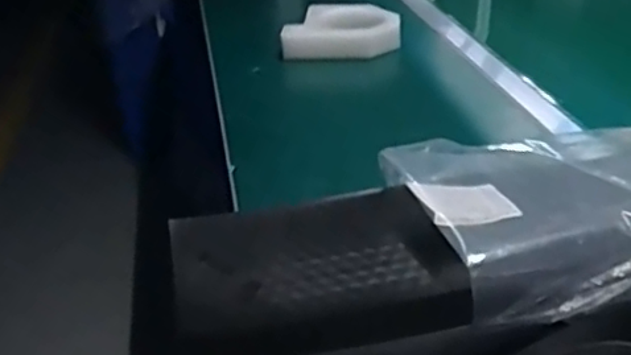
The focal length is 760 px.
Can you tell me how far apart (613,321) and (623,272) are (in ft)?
0.101

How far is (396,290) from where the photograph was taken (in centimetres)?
43.9

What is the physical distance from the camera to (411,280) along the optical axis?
1.468 ft

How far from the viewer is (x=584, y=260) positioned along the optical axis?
0.433 m

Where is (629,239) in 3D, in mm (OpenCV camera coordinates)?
(190, 38, 437)

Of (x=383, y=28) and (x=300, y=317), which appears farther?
(x=383, y=28)

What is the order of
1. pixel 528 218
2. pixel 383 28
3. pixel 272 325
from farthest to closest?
pixel 383 28 > pixel 528 218 > pixel 272 325

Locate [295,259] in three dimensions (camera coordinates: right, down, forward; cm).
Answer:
(-1.2, 5.1, 47.7)

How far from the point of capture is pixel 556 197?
508mm

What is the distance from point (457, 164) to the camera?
546 millimetres

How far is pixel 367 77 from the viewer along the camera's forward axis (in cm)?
106.7

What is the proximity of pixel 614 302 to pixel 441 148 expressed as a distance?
181 millimetres

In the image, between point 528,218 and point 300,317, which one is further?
point 528,218

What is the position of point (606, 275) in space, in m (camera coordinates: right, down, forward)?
(0.175, 0.059, 0.437)

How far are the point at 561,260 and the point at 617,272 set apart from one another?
37mm

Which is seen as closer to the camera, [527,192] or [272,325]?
[272,325]

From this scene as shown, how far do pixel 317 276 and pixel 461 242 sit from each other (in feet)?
0.287

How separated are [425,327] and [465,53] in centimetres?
65.0

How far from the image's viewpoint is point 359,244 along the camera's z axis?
49.0 centimetres

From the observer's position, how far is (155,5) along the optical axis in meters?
2.181

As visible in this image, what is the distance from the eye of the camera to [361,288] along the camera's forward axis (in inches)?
17.37

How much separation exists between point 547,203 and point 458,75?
55.2 cm

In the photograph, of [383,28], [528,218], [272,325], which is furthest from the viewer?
[383,28]
